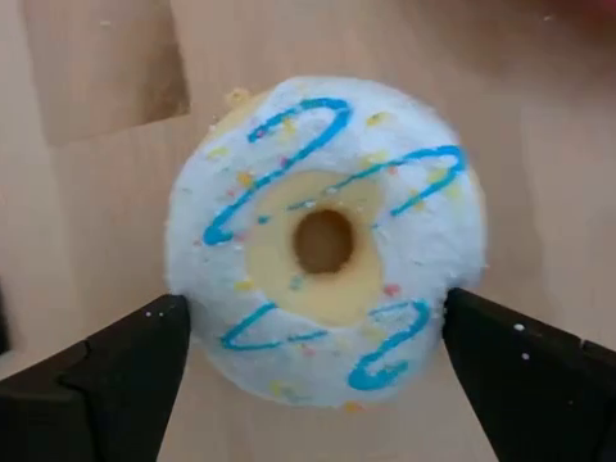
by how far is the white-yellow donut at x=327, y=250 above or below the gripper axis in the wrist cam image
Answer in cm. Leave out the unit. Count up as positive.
1.4

